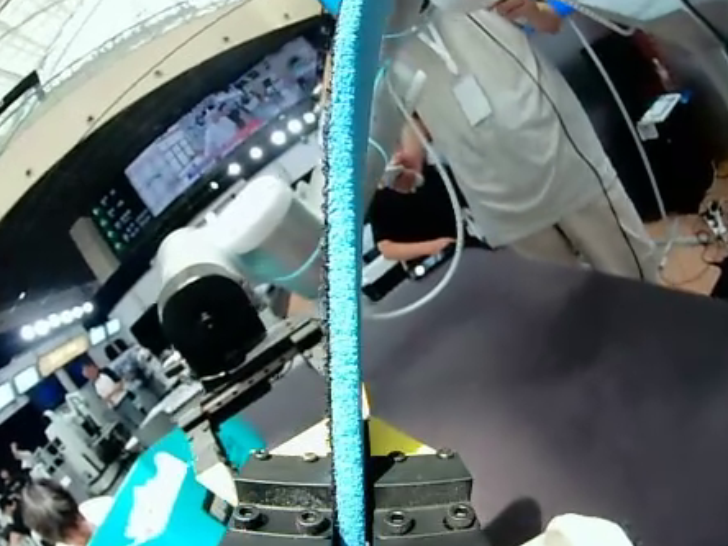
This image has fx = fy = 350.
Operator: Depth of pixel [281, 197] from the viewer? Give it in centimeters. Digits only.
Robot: 39.4
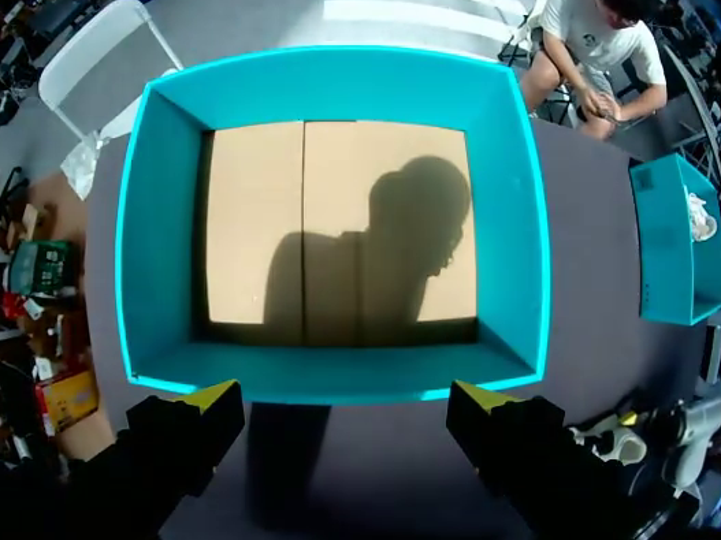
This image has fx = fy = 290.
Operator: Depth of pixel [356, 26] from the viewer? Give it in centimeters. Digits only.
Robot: 113.2
